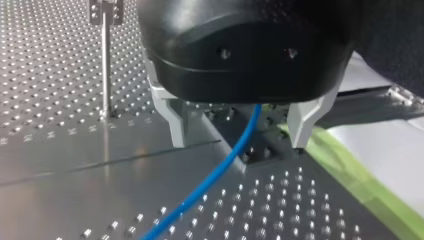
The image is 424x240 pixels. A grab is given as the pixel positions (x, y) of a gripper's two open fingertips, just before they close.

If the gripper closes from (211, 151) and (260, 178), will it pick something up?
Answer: Yes

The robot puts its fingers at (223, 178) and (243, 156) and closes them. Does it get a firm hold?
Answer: No

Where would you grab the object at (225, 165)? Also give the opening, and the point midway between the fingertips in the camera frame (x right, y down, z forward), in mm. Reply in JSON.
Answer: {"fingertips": [[214, 158], [250, 176]], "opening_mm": 42, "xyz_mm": [17, 40, 313]}

